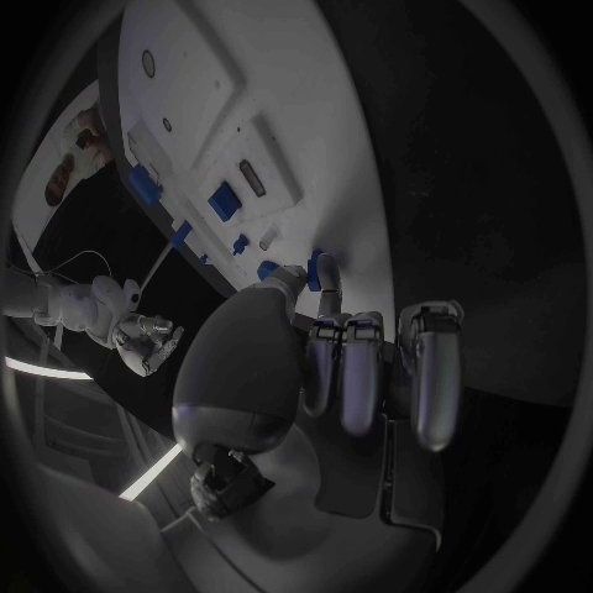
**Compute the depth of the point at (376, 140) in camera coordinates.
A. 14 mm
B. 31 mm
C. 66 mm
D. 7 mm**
C. 66 mm

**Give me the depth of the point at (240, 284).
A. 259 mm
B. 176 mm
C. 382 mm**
C. 382 mm

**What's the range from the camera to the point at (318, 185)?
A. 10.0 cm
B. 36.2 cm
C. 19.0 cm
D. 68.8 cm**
A. 10.0 cm

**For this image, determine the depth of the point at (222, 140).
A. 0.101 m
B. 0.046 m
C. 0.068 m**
A. 0.101 m

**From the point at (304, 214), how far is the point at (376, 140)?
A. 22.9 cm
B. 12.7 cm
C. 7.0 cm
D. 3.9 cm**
C. 7.0 cm

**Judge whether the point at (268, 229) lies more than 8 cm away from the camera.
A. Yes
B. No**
A. Yes

